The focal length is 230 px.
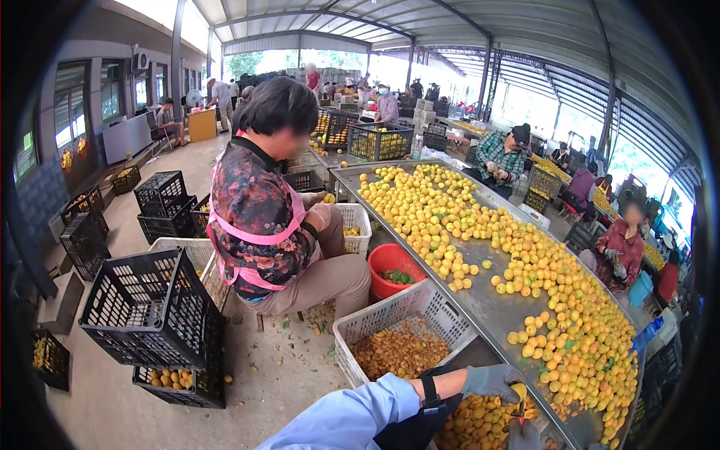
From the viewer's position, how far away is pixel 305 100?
0.545 meters

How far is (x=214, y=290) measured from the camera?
98.5 cm

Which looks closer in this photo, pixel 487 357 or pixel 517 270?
pixel 517 270

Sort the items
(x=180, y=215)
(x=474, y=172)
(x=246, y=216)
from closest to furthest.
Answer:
1. (x=246, y=216)
2. (x=180, y=215)
3. (x=474, y=172)

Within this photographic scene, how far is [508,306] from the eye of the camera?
2.429 feet

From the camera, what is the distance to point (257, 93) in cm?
51.1

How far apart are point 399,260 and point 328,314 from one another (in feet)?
1.578

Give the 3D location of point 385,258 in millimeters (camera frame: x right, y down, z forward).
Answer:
(145, 107, 1240)

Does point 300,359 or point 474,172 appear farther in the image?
point 474,172

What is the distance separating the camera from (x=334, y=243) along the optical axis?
109.1cm

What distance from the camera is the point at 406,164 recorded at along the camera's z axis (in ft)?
5.660

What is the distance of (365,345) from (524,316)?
2.296 ft

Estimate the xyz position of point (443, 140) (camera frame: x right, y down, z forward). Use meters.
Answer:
(1.556, -1.796, 3.758)

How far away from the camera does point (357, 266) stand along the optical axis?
0.780 metres

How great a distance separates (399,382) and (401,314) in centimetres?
75.9

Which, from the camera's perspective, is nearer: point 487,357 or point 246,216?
point 246,216

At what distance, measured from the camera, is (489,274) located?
34.73 inches

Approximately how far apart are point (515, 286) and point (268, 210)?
0.957 metres

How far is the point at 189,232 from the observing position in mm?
1393

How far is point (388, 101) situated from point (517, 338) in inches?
133.01

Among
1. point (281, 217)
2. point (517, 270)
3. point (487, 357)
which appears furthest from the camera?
point (487, 357)

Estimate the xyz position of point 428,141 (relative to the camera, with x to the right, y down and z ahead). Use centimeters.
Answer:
(137.0, -190.7, 408.3)

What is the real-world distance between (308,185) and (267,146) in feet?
4.155
